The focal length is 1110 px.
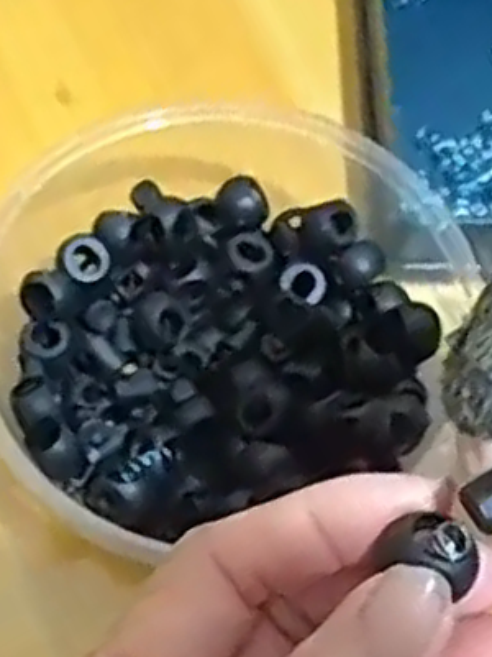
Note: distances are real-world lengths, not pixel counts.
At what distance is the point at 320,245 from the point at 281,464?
76mm

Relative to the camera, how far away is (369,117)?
1.353ft

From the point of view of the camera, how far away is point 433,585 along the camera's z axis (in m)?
0.194

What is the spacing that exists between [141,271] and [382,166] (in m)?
0.079

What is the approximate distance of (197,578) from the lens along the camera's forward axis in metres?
0.204

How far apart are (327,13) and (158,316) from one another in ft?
0.530

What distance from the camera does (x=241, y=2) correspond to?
443mm

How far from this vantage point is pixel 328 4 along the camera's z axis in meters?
0.442

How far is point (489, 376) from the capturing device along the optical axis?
18.2 cm

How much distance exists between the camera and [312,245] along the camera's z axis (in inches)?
13.63

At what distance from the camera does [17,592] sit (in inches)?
12.62

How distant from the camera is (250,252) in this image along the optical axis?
349mm

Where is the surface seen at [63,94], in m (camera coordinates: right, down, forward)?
(-0.067, -0.084, 0.414)

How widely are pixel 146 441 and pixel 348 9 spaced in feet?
0.670

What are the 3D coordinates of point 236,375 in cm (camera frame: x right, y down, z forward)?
(-0.3, 1.4, 33.0)

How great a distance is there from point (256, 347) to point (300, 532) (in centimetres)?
13.2

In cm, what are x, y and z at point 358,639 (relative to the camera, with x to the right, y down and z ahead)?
(2.0, 5.4, 19.1)

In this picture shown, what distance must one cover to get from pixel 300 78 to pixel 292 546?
261 millimetres
